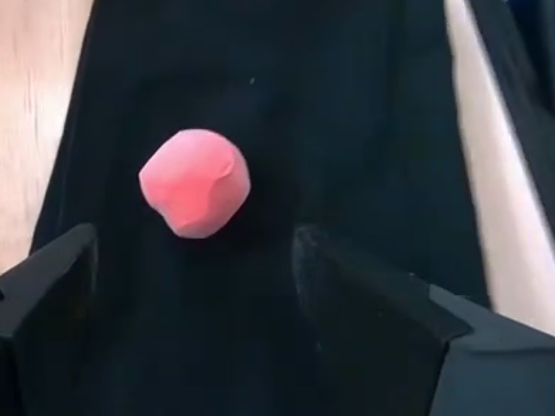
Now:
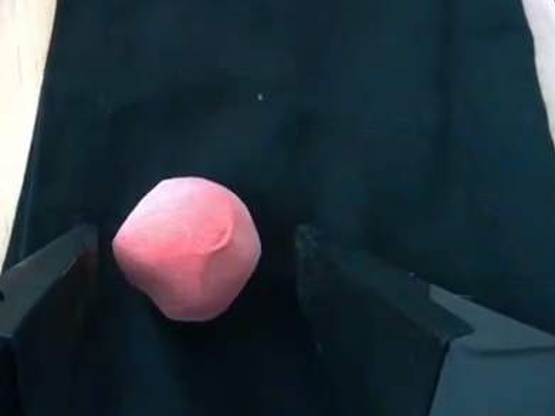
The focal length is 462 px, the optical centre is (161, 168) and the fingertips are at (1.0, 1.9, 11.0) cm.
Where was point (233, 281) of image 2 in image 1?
[231, 202]
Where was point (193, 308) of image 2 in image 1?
[199, 222]
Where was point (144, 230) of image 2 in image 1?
[163, 165]
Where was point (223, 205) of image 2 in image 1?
[225, 150]
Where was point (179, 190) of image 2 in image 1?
[193, 138]
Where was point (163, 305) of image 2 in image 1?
[174, 222]
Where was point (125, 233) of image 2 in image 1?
[149, 168]
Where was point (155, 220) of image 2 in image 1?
[176, 160]
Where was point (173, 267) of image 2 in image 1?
[188, 194]
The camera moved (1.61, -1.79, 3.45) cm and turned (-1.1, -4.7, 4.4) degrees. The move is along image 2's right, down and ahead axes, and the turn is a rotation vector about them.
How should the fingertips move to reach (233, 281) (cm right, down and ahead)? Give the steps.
In image 1: (231, 202)
Lens distortion: small
Corrected for the turn = (231, 202) rotated by (1.1, 4.7, -4.4) degrees = (272, 187)
Disparity in y = 187 - 281 = -94 px
Pixels from centre = 187 - 168 = 19 px
Depth = (focal length * move down - pixels from centre * move ahead) / disparity = (462 * (-1.79) - 19 * 3.45) / (-94) = (-826.98 - 65.55) / (-94) = -892.53 / (-94) = 9.5 cm
Right of the camera = (x - centre x) * depth / focal length = (233 - 161) * 9.5 / 462 = 1.5 cm
Down from the camera = (y - centre y) * depth / focal length = (281 - 168) * 9.5 / 462 = 2.3 cm
Offset = (right, down, depth) - fingertips = (1.5, 2.3, 9.5) - (1.0, 1.9, 11.0) = (0.5, 0.4, -1.5) cm
Between the fingers? yes
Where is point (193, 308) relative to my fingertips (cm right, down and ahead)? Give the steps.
In image 1: (199, 222)
Lens distortion: small
Corrected for the turn = (199, 222) rotated by (1.1, 4.7, -4.4) degrees = (241, 209)
Disparity in y = 209 - 308 = -99 px
Pixels from centre = 209 - 168 = 41 px
Depth = (focal length * move down - pixels from centre * move ahead) / disparity = (462 * (-1.79) - 41 * 3.45) / (-99) = (-826.98 - 141.45) / (-99) = -968.43 / (-99) = 9.8 cm
Right of the camera = (x - centre x) * depth / focal length = (193 - 161) * 9.8 / 462 = 0.7 cm
Down from the camera = (y - centre y) * depth / focal length = (308 - 168) * 9.8 / 462 = 3.0 cm
Offset = (right, down, depth) - fingertips = (0.7, 3.0, 9.8) - (1.0, 1.9, 11.0) = (-0.3, 1.1, -1.2) cm
Between the fingers? yes
